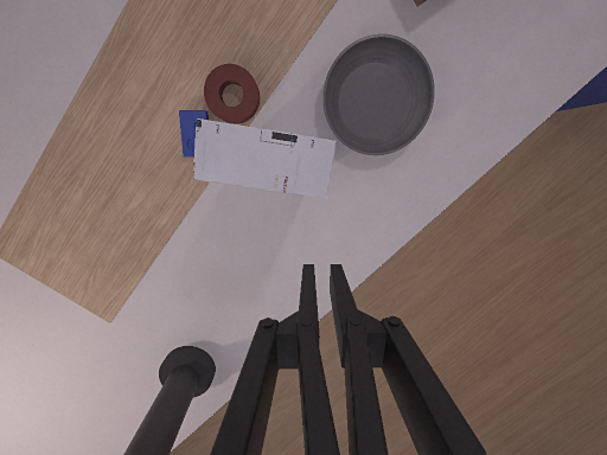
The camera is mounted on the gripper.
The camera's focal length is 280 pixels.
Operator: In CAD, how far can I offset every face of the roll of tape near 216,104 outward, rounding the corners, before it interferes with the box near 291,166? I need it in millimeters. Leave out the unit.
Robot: 23
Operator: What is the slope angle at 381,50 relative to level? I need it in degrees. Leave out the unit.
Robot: 44
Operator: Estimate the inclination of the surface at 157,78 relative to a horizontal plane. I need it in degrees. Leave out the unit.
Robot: 0
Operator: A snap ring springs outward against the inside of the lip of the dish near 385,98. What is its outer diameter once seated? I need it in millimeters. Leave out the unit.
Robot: 140
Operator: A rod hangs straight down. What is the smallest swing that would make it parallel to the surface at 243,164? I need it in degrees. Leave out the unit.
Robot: 90
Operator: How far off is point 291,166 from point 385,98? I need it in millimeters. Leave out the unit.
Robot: 261
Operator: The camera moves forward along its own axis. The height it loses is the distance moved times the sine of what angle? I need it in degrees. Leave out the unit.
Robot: 76
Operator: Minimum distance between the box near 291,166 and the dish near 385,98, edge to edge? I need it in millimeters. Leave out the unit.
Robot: 30
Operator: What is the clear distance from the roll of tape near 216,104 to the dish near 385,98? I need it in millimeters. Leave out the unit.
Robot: 85
